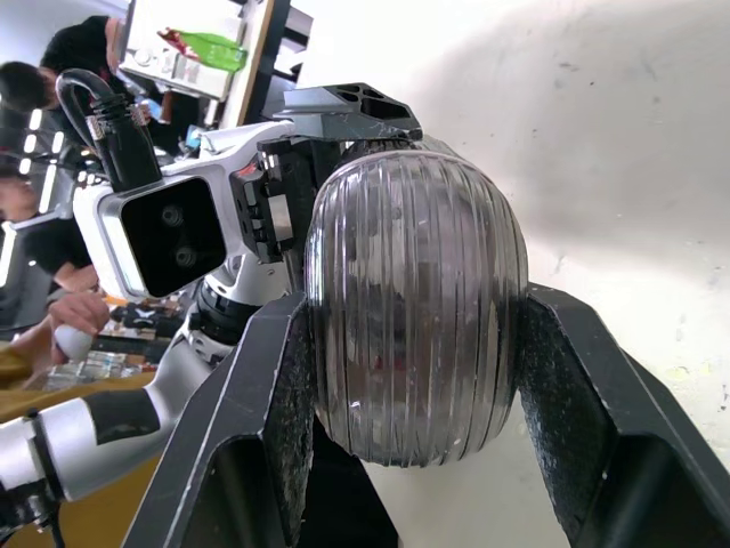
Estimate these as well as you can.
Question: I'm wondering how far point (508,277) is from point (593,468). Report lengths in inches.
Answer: About 1.4 in.

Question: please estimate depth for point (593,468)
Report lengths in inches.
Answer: About 2.5 in.

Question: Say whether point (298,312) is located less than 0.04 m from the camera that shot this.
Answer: No.

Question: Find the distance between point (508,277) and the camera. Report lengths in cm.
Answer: About 8.6 cm.

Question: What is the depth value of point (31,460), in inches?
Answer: About 11.1 in.

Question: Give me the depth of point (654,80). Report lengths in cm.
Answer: About 17.7 cm.

